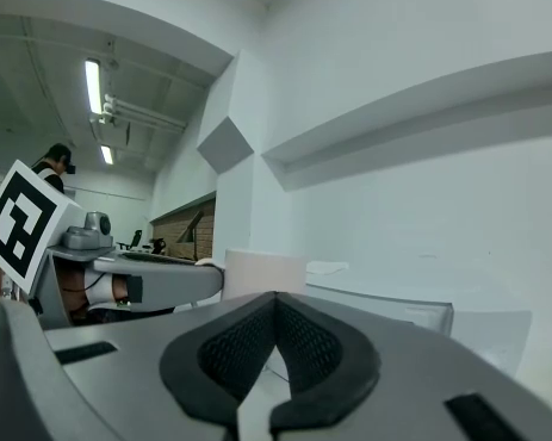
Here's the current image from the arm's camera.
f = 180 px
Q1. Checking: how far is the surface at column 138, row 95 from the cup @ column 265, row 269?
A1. 372.3 cm

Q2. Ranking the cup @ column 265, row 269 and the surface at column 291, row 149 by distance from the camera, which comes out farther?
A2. The surface at column 291, row 149

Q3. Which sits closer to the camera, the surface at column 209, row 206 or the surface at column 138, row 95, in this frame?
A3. The surface at column 209, row 206

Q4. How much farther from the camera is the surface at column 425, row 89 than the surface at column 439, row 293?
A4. 13.6 cm

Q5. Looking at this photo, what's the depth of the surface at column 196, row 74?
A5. 187.6 cm

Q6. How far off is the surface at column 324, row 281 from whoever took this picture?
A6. 32.2 cm

